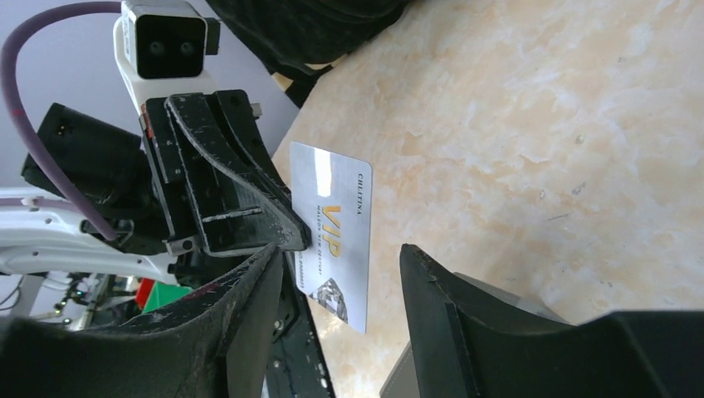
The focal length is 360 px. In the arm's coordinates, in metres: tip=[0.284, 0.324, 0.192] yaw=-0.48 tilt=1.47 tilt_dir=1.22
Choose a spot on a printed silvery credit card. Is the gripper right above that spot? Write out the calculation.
Printed silvery credit card: pixel (330, 177)
Where the gripper would land: (360, 256)
Offset right in the picture ≈ 0.004 m
Offset up in the picture ≈ 0.030 m
Picture right, in the arm's axes = (cos(yaw), sin(yaw)) = (cos(-0.48), sin(-0.48)) = (0.887, -0.462)
Picture up, in the arm's axes = (-sin(yaw), cos(yaw)) = (0.462, 0.887)
Move = offset right * picture right + offset up * picture up = 0.004 * (0.887, -0.462) + 0.030 * (0.462, 0.887) = (0.017, 0.025) m
New position = tip + move = (0.284, 0.324) + (0.017, 0.025) = (0.301, 0.349) m
Distance to move = sqrt(0.017^2 + 0.025^2) = 0.030 m
Lined up (within 0.02 m)? 0.030 >= 0.02, so no
